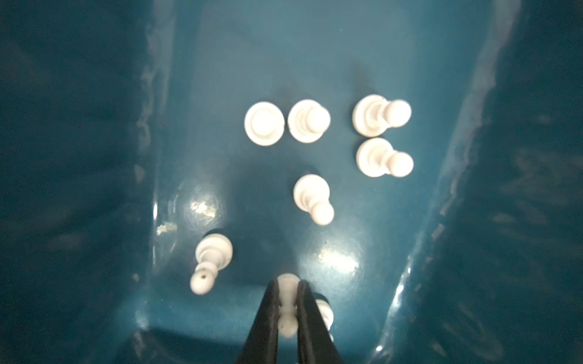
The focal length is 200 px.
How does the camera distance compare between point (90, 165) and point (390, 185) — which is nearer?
point (90, 165)

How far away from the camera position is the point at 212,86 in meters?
0.081

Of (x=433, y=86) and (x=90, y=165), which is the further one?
(x=433, y=86)

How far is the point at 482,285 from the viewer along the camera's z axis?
8.2 centimetres

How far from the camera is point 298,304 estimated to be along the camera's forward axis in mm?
84

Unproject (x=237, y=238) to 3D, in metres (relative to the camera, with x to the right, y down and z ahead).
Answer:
(-0.024, 0.027, 0.095)

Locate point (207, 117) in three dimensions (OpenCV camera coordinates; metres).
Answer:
(-0.033, -0.023, 0.083)

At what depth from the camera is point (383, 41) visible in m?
0.083

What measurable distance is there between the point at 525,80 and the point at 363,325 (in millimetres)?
127

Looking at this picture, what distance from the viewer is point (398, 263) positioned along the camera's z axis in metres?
0.106

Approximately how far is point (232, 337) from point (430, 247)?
4.34 inches

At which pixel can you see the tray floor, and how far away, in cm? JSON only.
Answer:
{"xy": [315, 62], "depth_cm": 8.3}

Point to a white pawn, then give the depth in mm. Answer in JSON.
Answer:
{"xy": [287, 304], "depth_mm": 91}

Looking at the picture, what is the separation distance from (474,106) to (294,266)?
10.7 cm

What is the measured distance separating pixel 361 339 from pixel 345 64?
0.439 ft

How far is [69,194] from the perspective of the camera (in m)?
0.060

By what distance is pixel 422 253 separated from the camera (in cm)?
10.4

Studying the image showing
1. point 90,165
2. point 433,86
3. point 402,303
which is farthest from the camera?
point 402,303

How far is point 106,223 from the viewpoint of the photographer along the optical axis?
0.247 feet
